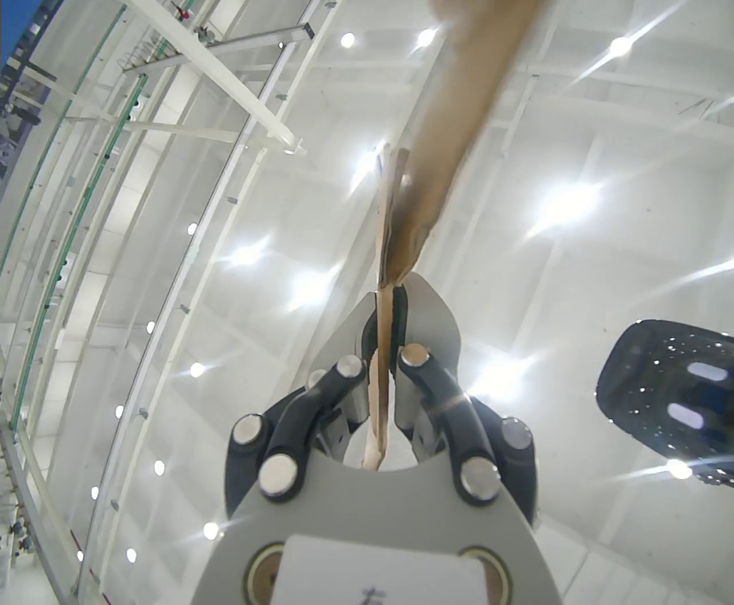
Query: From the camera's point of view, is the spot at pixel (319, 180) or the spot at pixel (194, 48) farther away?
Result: the spot at pixel (319, 180)
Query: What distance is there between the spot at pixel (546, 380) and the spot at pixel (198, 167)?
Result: ~6.17 m
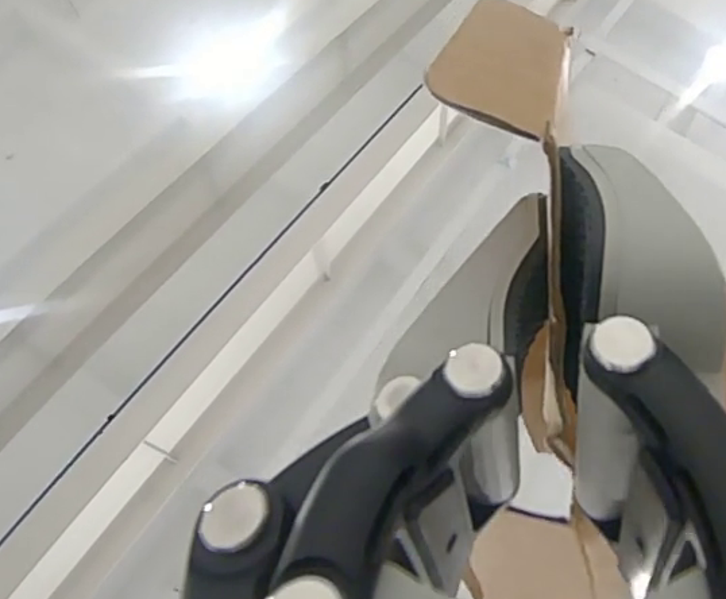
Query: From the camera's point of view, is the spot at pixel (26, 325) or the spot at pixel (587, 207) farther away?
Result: the spot at pixel (26, 325)
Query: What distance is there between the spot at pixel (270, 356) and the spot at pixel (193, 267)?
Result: ~0.75 m
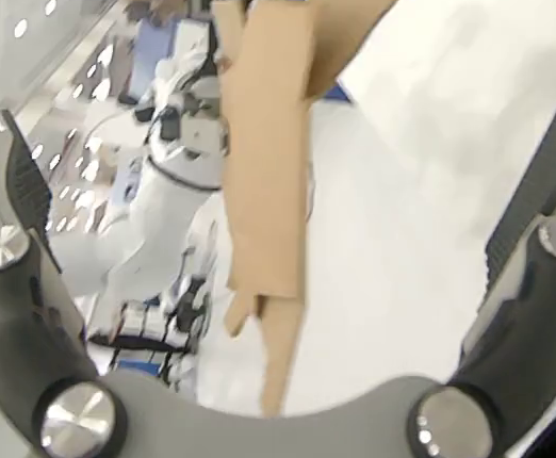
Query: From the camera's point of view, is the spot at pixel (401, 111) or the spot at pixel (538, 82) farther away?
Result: the spot at pixel (401, 111)
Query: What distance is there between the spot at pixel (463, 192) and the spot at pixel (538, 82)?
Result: ~0.11 m
